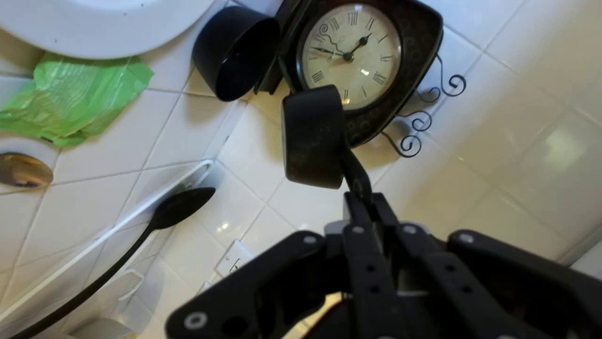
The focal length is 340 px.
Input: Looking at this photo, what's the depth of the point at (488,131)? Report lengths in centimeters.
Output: 41.6
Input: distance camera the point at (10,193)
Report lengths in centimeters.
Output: 29.6
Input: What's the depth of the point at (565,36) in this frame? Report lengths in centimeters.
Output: 37.6
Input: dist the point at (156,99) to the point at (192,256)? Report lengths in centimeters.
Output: 33.8
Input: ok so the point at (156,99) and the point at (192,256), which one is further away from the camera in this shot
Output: point at (192,256)
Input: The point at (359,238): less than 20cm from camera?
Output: Yes.
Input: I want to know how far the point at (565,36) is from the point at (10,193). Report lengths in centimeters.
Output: 56.7
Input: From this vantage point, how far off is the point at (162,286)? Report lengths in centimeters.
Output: 65.0
